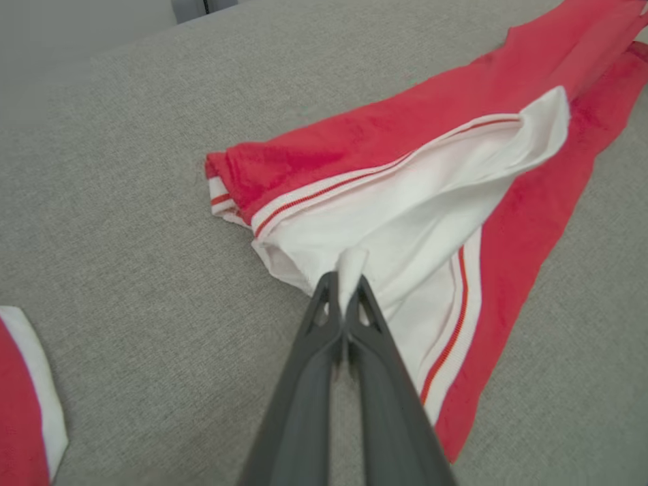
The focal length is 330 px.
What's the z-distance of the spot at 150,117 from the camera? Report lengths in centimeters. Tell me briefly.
Roughly 23.4 cm from the viewpoint.

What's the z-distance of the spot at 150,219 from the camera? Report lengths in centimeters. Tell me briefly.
Roughly 19.5 cm from the viewpoint.

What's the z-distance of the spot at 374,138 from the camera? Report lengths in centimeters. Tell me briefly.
Roughly 21.1 cm from the viewpoint.

